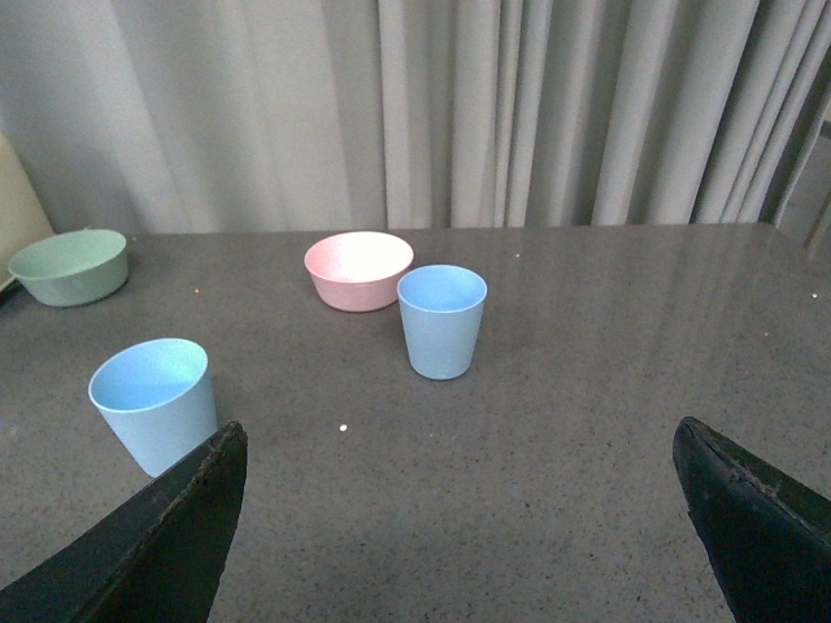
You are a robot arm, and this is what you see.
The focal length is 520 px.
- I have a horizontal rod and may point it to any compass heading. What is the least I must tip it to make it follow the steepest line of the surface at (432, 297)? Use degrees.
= 68
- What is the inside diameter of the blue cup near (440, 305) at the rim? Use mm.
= 72
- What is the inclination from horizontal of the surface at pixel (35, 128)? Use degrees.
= 86
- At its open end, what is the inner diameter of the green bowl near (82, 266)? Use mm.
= 117
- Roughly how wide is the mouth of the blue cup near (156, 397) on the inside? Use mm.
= 70
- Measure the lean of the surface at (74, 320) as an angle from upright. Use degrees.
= 90
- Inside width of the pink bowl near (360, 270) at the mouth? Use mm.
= 122
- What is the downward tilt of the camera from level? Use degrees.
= 32
